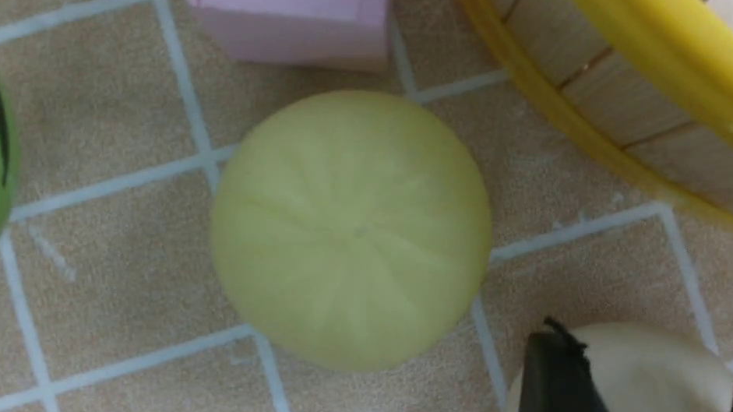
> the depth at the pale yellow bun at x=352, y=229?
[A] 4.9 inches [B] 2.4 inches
A
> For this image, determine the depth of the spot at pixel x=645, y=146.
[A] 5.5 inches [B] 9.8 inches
A
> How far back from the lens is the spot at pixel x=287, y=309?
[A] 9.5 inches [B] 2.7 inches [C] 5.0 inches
C
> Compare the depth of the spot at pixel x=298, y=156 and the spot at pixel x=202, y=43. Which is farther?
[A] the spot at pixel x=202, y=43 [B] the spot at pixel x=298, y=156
A
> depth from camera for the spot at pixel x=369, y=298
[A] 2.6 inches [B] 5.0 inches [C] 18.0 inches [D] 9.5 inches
B
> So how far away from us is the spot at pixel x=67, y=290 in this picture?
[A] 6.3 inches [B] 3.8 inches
A
